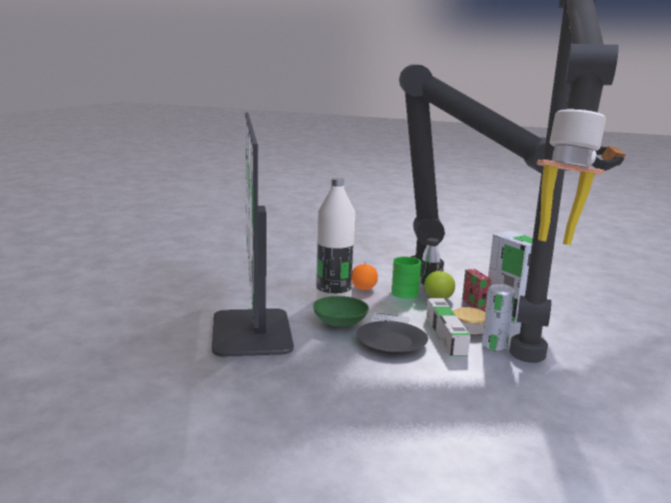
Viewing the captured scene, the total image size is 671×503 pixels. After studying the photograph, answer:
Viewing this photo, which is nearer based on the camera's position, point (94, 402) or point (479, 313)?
point (94, 402)

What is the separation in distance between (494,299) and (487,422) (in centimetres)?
30.1

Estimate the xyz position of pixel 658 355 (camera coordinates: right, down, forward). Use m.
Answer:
(0.677, 0.219, 1.327)

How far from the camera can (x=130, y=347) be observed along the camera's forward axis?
1.260 metres

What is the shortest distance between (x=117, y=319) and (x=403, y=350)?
0.649 m

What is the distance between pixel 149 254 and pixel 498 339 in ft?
3.466

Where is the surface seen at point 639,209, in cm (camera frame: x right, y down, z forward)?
(125.8, -17.6, 261.8)

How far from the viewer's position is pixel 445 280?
5.052 feet

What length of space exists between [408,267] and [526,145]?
15.89 inches

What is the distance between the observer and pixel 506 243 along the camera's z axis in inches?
57.16

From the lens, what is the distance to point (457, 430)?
103.2 cm

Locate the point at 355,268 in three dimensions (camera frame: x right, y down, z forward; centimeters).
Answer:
(5.3, 4.5, 160.6)

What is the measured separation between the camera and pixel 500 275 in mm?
1482

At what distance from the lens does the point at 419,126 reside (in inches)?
64.06

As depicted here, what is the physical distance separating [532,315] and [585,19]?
0.557m

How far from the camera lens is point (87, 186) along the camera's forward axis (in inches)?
106.43

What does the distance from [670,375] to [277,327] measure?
2.620 ft

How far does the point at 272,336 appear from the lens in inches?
51.74

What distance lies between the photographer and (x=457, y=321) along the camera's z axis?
1333mm
